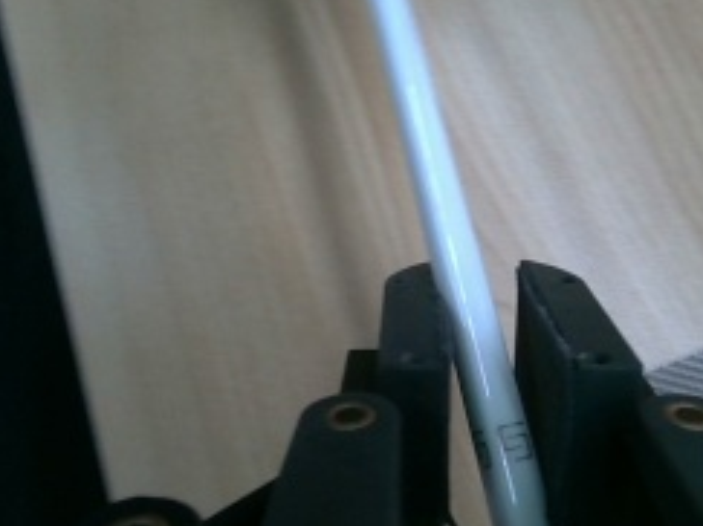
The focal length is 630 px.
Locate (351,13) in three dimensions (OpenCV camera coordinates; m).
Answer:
(0.001, -0.071, 0.180)

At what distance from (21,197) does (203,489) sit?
0.10 meters

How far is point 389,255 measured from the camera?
0.16 meters

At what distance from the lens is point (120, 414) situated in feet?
0.52

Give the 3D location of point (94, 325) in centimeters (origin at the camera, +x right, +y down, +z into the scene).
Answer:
(-6.4, 1.6, 16.6)

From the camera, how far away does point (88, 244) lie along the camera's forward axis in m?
0.17

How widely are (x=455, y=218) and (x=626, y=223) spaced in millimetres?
73

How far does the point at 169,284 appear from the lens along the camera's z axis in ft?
0.54

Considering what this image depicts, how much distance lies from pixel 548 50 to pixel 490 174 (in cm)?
4.0

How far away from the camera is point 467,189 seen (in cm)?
16.1

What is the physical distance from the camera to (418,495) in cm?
7.7

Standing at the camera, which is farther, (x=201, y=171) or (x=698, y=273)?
(x=201, y=171)

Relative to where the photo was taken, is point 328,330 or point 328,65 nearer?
point 328,330

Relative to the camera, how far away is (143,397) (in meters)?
0.16

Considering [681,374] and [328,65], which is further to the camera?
[328,65]

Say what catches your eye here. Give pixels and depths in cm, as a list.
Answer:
- rod (449, 252): 9.8 cm

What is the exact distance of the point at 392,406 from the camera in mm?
74

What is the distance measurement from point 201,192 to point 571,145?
0.10 m
